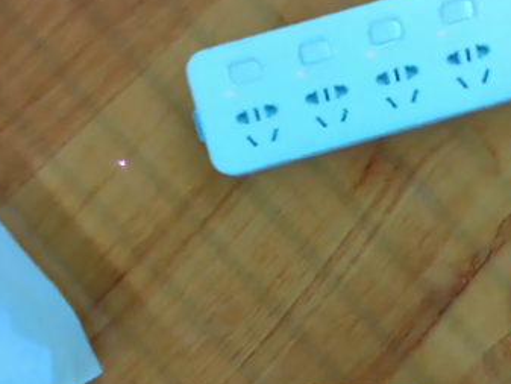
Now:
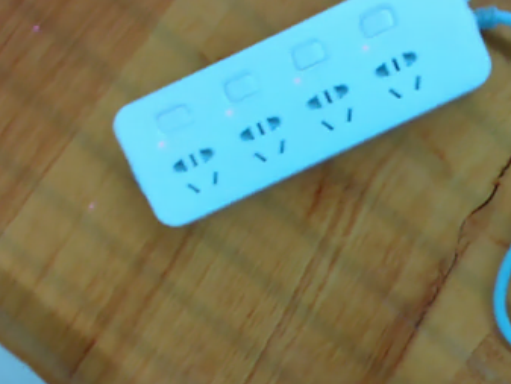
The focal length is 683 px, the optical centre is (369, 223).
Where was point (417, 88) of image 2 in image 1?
[484, 81]
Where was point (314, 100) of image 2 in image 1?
[383, 76]
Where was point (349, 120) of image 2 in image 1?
[413, 101]
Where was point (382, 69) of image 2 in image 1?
[454, 57]
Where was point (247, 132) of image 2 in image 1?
[313, 96]
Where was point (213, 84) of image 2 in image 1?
[288, 43]
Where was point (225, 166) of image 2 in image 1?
[286, 124]
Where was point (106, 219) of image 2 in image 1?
[159, 158]
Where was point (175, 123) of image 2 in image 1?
[245, 75]
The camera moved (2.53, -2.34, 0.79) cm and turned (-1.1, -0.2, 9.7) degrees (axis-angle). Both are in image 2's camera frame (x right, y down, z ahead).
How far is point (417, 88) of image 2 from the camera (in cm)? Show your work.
Match in image 1: (484, 81)
Lens distortion: small
With the camera's turn undone = (484, 81) rotated by (1.1, 0.2, -9.7) degrees = (460, 50)
Parallax in x = 460 − 417 = 43 px
Pixels from centre = 460 − 369 = 91 px
Depth = (focal length × move right − pixels from centre × move ahead) ÷ parallax = (683 × 2.53 − 91 × 0.79) ÷ 43 = (1727.99 − 71.89) ÷ 43 = 1656.1 ÷ 43 = 38.5 cm
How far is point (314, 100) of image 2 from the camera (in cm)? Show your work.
Match in image 1: (383, 76)
Lens distortion: small
With the camera's turn undone = (383, 76) rotated by (1.1, 0.2, -9.7) degrees = (359, 62)
Parallax in x = 359 − 314 = 45 px
Pixels from centre = 359 − 369 = -10 px
Depth = (focal length × move right − pixels from centre × move ahead) ÷ parallax = (683 × 2.53 − (-10) × 0.79) ÷ 45 = (1727.99 − (-7.9)) ÷ 45 = 1735.89 ÷ 45 = 38.6 cm
